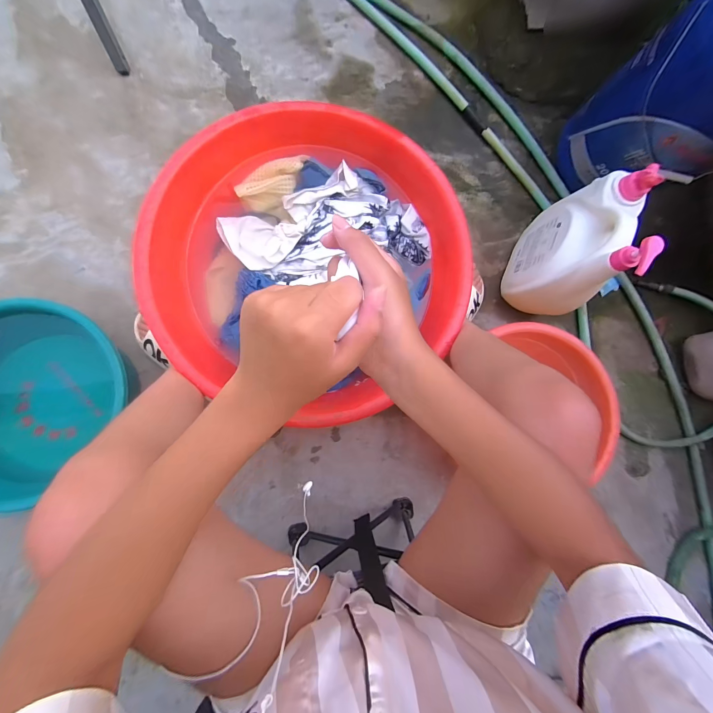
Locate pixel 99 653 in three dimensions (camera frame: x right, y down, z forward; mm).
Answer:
(-162, 187, 190)

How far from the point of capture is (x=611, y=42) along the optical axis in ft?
2.213

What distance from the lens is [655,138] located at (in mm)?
577

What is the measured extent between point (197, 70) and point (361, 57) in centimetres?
40.0

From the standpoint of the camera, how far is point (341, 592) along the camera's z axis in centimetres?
42.1

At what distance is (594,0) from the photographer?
0.670 m

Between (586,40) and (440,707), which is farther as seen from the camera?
(586,40)

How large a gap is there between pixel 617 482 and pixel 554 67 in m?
1.028

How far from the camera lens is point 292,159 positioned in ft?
1.982

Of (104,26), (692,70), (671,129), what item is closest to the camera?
(692,70)

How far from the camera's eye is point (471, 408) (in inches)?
9.11

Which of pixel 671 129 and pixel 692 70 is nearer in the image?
pixel 692 70

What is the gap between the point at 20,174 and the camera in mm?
676

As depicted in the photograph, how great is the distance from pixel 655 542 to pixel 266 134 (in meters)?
1.213

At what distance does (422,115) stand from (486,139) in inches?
6.70

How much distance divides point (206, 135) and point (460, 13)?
748 mm

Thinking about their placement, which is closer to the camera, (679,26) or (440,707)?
(440,707)

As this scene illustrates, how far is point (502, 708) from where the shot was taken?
0.193m

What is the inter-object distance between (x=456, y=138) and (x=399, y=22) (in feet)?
1.074

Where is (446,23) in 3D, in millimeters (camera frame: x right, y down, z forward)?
(230, -846, 769)

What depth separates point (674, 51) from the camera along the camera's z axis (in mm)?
508

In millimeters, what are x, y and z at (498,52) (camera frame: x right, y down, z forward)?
(352, -756, 751)

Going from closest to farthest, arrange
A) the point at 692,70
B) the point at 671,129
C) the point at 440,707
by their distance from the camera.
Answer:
the point at 440,707, the point at 692,70, the point at 671,129
